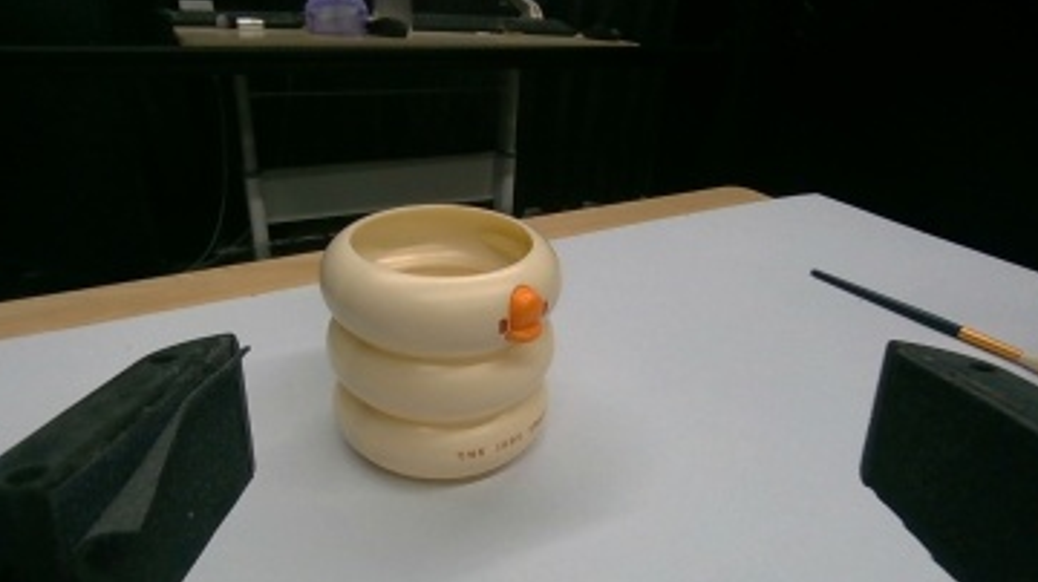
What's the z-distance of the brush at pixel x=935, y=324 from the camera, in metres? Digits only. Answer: 0.424
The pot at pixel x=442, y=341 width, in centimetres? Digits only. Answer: 9.6
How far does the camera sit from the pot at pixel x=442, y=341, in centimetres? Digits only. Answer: 23.6
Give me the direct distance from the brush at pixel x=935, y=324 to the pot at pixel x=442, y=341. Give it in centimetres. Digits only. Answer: 37.2
